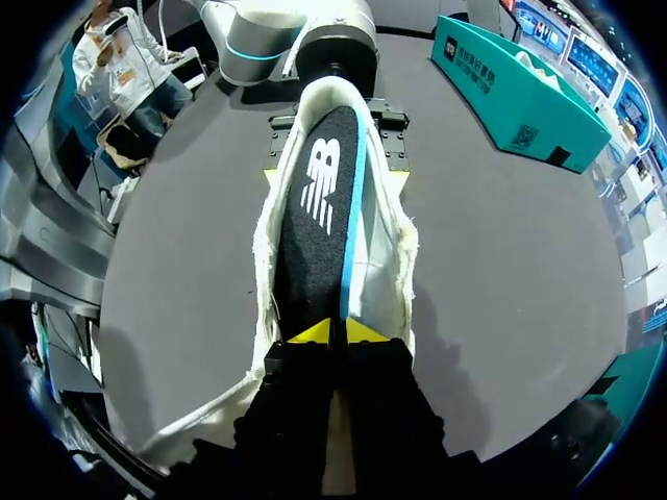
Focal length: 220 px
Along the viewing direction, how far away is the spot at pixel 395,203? Estimated at 4.4 inches.
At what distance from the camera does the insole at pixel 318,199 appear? The insole at pixel 318,199 sits about 4.6 inches away.
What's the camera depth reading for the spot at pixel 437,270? It's 7.4 inches away.
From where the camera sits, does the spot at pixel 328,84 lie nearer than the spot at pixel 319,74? yes
